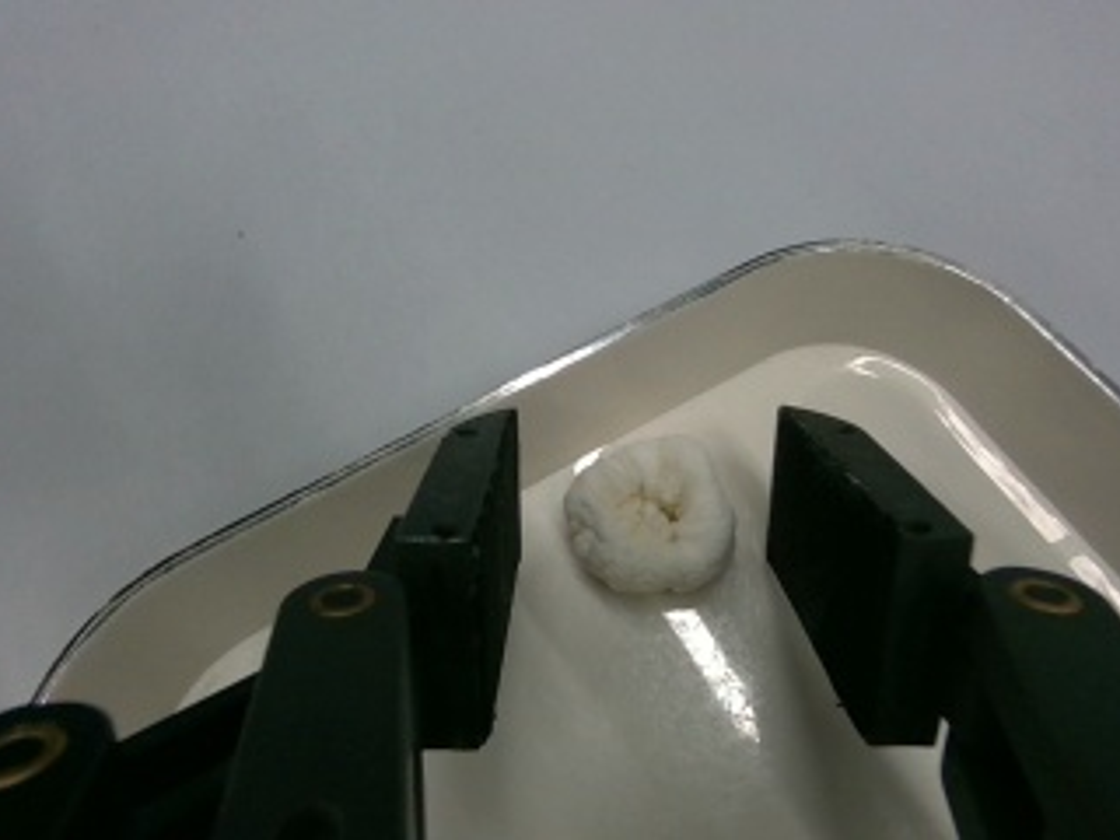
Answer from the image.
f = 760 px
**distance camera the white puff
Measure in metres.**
Looks like 0.107 meters.

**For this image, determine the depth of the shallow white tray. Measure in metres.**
Roughly 0.102 meters.

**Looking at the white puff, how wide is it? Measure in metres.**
Just about 0.022 meters.

